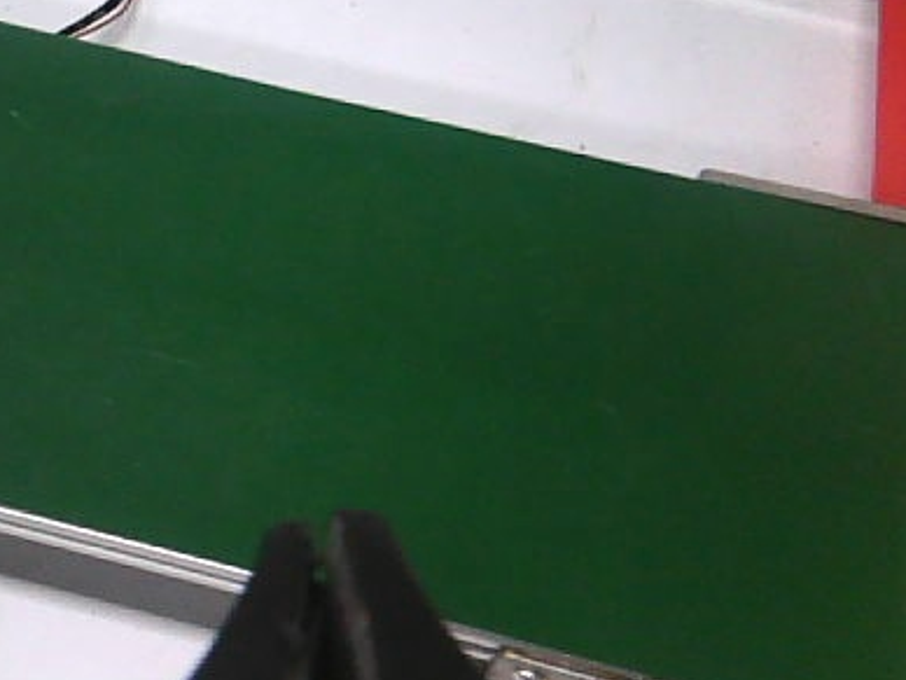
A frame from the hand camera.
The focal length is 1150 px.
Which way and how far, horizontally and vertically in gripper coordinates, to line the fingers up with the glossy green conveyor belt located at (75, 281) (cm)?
Left by 7.2 centimetres, down by 3.8 centimetres.

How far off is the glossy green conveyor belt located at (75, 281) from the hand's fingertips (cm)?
Roughly 21.9 centimetres.

